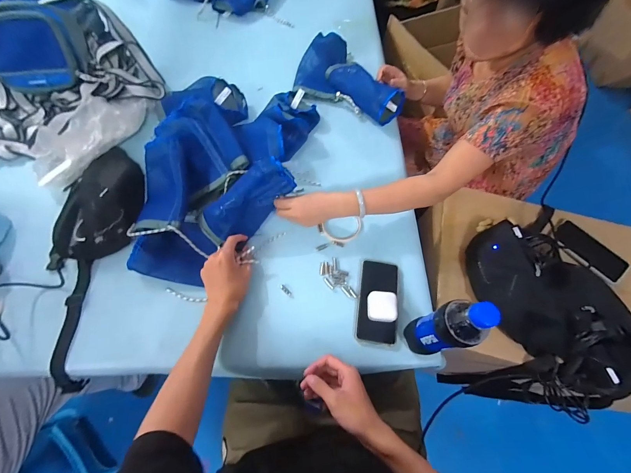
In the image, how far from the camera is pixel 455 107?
77.8cm

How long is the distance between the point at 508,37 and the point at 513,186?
0.462m

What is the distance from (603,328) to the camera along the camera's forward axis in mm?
553

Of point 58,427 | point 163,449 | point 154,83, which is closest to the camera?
point 163,449

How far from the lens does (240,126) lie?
70.6cm

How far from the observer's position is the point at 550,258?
616mm

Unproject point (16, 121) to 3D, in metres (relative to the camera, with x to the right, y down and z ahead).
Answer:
(-0.733, -0.282, 0.711)

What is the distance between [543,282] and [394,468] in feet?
1.478

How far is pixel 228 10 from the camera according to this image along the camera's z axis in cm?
99.6

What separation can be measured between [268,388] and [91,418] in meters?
0.892

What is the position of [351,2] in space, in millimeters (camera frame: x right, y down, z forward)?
(125, -812, 1017)

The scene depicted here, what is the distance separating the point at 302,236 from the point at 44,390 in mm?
718

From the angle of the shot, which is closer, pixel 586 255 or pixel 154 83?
pixel 586 255

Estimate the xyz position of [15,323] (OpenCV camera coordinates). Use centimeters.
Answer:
(-55.3, 16.0, 53.4)

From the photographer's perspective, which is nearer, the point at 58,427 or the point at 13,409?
the point at 13,409

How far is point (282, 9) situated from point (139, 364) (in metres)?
1.150

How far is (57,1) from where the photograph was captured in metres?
0.668

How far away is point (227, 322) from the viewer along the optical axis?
0.519m

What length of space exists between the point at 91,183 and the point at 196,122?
0.260 meters

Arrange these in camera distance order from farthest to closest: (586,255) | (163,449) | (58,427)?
(58,427) > (586,255) > (163,449)

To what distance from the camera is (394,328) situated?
1.833 ft

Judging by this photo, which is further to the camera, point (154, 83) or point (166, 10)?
point (166, 10)

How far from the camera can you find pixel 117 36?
766mm
